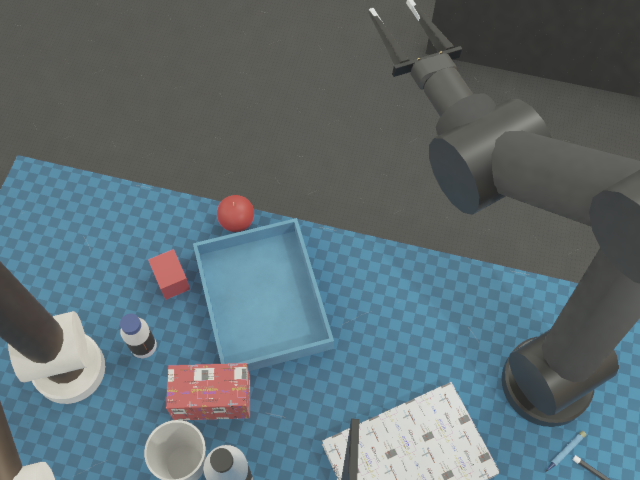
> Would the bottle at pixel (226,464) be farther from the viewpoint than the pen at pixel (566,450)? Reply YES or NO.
NO.
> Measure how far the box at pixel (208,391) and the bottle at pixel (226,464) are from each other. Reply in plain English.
Straight-line distance, the box at pixel (208,391) to the bottle at pixel (226,464): 0.17m.
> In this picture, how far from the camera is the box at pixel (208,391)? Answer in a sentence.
Looking through the camera, the box at pixel (208,391) is about 1.20m away.
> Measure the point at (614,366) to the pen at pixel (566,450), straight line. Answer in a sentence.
Taking depth into account, the point at (614,366) and the pen at pixel (566,450) are 0.16m apart.
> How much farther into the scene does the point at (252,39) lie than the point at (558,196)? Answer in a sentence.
The front-to-back separation from the point at (558,196) back to the point at (252,39) is 1.74m.
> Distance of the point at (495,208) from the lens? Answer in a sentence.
The distance from the camera to the point at (495,208) is 2.34m.
